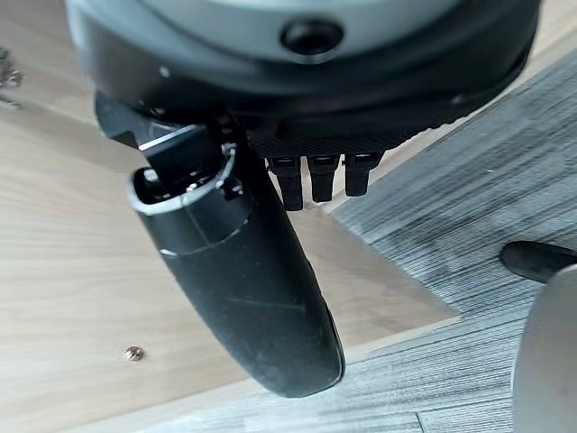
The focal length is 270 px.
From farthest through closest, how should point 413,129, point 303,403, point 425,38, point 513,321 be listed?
point 303,403 → point 513,321 → point 413,129 → point 425,38

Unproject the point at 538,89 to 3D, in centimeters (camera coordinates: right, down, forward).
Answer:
(48.7, -26.1, 51.8)

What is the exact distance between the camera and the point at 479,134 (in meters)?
0.577

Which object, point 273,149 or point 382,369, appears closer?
point 273,149

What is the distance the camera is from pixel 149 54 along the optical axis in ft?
0.144

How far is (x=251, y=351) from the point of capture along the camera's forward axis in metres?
0.075

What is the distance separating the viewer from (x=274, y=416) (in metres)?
0.875

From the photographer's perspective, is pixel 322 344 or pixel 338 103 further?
pixel 322 344

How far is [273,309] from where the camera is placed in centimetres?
6.9

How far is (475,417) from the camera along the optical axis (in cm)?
52.6

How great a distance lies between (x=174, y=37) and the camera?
0.138ft

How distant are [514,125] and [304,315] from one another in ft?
2.251

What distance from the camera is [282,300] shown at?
69mm

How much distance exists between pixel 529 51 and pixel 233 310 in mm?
92

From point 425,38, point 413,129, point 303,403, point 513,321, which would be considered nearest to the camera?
point 425,38

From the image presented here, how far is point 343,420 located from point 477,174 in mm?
681

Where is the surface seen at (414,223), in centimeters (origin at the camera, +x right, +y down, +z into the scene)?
(30.1, -0.4, 64.2)

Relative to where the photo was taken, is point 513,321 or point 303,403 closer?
point 513,321

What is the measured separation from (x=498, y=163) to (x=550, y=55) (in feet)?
0.643

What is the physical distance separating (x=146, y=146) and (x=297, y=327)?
0.186ft

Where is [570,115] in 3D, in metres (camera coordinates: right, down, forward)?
(0.516, -0.200, 0.485)

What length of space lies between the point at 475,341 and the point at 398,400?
228mm

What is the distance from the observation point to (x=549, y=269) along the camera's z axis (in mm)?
449
